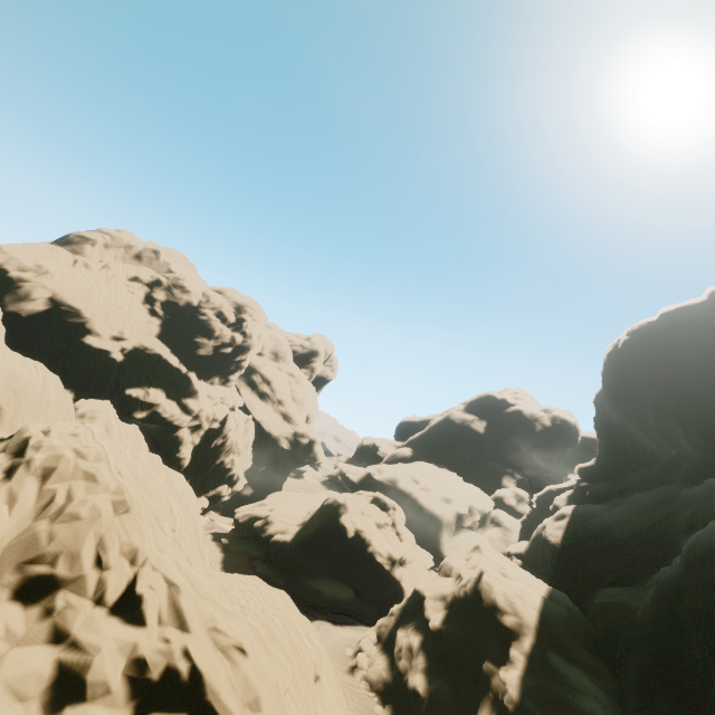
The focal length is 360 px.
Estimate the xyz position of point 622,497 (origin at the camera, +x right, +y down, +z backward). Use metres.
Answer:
(32.26, 17.05, -43.47)

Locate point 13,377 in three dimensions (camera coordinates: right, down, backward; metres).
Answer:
(-24.98, 1.42, -26.00)

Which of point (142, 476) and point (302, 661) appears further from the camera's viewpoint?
point (142, 476)

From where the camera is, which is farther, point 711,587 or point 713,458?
point 713,458

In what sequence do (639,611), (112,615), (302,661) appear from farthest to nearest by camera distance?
(639,611)
(302,661)
(112,615)

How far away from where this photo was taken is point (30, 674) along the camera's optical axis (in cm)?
1016

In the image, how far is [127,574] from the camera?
42.6ft

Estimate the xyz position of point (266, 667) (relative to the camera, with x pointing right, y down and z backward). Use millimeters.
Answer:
(-3084, 10501, -12109)

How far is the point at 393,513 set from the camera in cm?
4956

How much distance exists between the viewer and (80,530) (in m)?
12.8

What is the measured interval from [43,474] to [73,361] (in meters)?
40.7

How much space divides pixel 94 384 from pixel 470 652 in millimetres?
51453

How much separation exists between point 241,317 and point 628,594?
2455 inches

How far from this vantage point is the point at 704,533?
23.5 metres

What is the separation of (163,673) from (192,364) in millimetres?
51418

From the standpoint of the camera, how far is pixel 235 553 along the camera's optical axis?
45.7 metres

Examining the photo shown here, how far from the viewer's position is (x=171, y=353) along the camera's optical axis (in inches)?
2162

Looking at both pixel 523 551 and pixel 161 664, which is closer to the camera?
pixel 161 664

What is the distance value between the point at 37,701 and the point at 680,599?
32.8 metres

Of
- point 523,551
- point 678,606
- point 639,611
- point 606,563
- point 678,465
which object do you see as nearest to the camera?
point 678,606

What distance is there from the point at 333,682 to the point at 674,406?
43.2 meters

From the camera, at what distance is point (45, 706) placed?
9727 mm

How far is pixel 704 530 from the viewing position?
2403 cm
